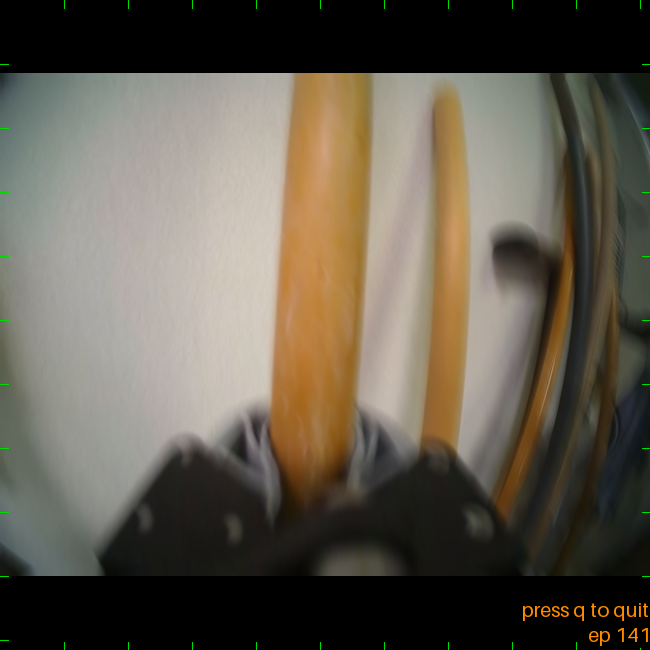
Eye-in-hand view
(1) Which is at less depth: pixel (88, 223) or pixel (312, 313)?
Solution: Pixel (312, 313).
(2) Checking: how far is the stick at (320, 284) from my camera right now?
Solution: 0.083 m.
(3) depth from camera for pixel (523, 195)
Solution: 0.384 m.
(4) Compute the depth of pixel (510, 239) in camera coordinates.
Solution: 0.332 m.
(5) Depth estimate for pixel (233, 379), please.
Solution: 0.226 m.
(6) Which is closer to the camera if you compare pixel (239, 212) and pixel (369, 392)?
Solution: Pixel (239, 212).
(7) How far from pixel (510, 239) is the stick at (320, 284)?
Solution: 0.362 m.
